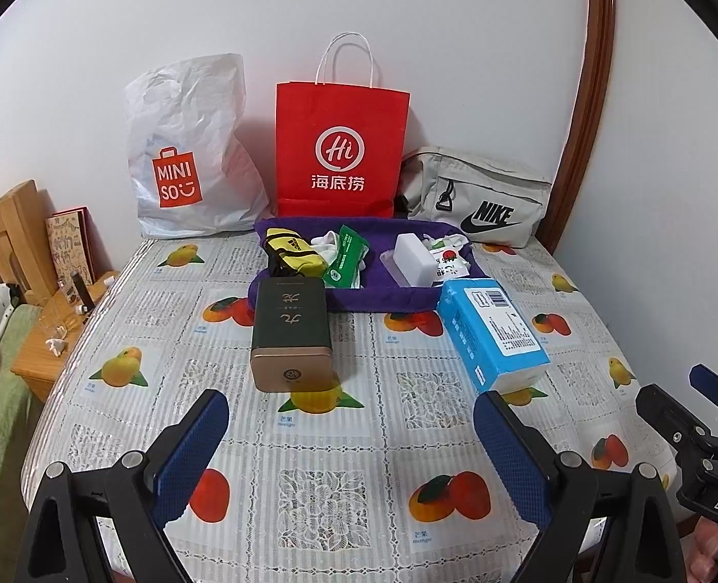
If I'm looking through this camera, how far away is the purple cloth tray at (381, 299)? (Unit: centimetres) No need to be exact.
41 cm.

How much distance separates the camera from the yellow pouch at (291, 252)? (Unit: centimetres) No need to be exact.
41 cm.

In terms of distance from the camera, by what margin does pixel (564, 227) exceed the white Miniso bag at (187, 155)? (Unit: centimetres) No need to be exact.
34 cm.

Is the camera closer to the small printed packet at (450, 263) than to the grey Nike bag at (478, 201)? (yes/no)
Yes.

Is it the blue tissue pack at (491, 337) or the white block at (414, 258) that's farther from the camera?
The white block.

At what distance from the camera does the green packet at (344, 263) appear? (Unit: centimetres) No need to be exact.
45 cm.

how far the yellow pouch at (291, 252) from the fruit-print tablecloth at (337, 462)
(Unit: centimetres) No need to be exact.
27 cm.

